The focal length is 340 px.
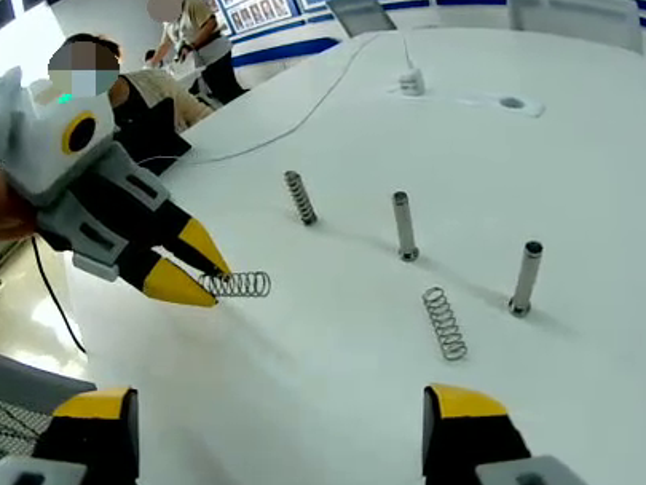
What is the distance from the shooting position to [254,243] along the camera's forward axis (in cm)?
33.7

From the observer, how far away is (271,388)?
21.3 centimetres

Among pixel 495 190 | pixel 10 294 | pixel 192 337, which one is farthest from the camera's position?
pixel 10 294

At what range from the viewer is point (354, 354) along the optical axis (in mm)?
216

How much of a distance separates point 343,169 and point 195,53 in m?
2.312

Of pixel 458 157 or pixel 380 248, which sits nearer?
pixel 380 248

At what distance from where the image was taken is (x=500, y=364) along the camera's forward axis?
17.8 cm

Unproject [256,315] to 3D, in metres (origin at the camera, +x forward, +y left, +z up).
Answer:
(0.266, 0.054, -0.060)

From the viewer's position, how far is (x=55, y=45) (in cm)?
258.8

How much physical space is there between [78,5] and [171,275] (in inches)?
193.64

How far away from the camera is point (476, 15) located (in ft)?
5.294

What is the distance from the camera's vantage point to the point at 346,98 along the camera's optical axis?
57.3cm

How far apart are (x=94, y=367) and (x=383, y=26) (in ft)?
7.435

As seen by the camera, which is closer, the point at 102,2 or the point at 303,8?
the point at 303,8

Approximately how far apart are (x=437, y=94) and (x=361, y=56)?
0.407 meters

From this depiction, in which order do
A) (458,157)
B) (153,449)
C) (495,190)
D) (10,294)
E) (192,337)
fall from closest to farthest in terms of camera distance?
(153,449), (192,337), (495,190), (458,157), (10,294)

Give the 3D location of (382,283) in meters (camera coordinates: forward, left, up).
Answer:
(0.255, -0.046, -0.031)

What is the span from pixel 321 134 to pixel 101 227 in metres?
0.371

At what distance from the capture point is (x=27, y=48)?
2319 mm

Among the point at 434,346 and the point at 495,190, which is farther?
the point at 495,190

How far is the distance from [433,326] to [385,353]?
0.037m

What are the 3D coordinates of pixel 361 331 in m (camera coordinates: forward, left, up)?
(0.229, -0.028, -0.062)

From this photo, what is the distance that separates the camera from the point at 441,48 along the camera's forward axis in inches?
27.20
